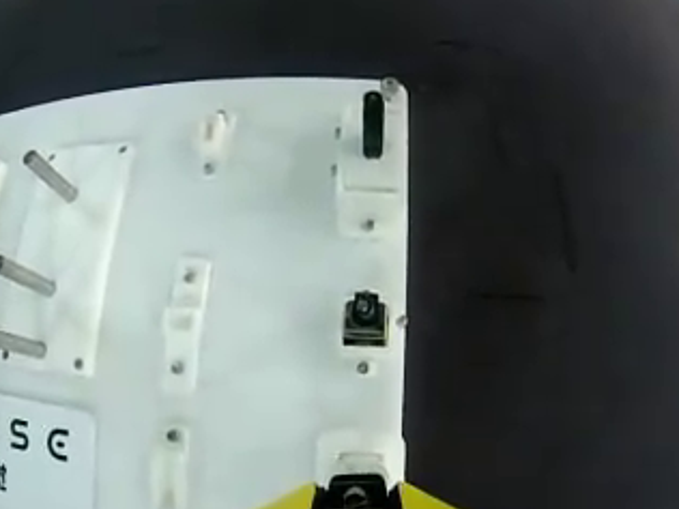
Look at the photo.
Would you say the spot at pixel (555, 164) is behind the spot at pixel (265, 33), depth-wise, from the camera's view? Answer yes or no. No.
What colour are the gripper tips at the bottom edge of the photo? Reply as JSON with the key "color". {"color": "yellow"}
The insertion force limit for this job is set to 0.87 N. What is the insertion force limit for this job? 0.87 N
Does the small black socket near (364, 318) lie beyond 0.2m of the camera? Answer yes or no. No.
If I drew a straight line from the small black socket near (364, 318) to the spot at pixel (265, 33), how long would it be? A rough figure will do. 0.20m.
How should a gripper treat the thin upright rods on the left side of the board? Gently, without bending or knocking them.
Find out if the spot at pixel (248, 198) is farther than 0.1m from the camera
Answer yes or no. Yes.
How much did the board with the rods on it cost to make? Can't tell from the photo.
